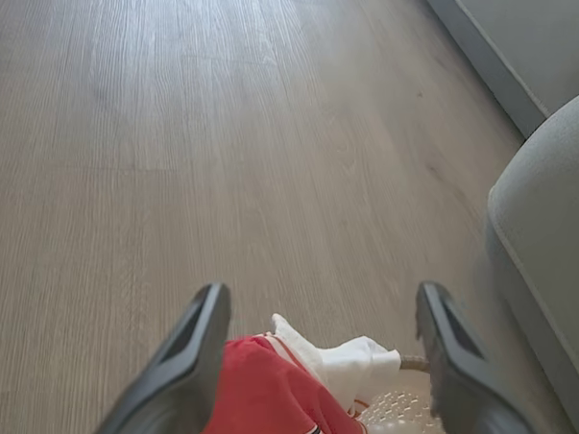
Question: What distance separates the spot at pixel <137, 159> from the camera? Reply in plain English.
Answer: It's roughly 692 millimetres from the lens.

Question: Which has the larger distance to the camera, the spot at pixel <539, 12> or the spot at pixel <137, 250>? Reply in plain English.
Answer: The spot at pixel <539, 12> sits farther back.

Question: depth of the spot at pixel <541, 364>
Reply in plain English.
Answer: The depth is 585 millimetres.

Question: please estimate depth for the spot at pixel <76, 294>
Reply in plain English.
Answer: Maybe 536 millimetres.

